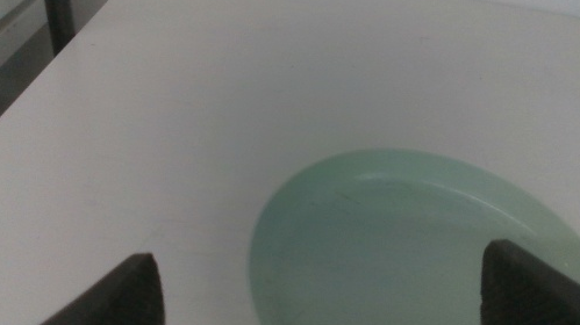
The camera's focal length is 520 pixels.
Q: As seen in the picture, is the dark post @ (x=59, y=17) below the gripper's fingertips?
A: No
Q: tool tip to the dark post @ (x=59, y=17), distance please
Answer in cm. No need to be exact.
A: About 36 cm
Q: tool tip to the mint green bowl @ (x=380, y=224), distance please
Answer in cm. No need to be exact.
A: About 18 cm
